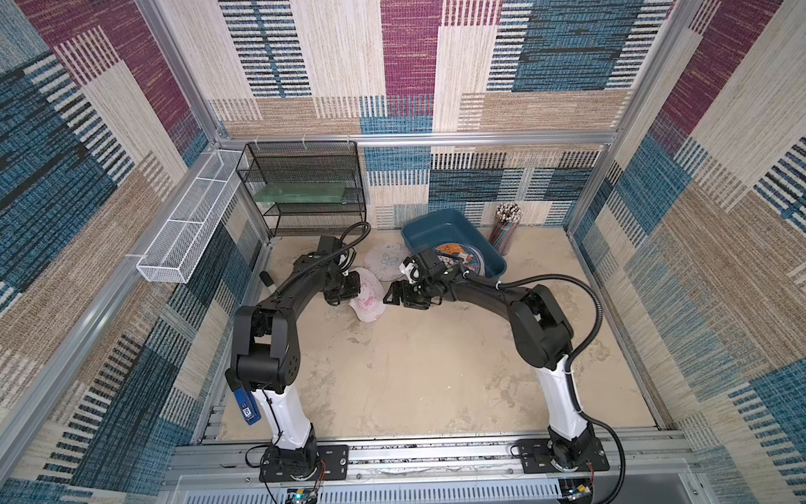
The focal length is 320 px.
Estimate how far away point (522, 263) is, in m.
1.14
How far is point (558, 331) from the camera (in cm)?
58.0
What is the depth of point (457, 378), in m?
0.88
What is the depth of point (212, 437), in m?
0.81
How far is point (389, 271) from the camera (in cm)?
111.5
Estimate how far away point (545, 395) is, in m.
0.64
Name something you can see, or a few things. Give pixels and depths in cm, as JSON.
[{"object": "green board on shelf", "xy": [274, 192], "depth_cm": 99.7}, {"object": "cup of colored pencils", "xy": [508, 214], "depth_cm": 102.4}, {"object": "black wire shelf rack", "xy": [304, 190], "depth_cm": 99.2}]
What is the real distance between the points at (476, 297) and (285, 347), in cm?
38.6
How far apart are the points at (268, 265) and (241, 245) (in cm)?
11.7
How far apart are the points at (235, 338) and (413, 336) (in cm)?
54.3
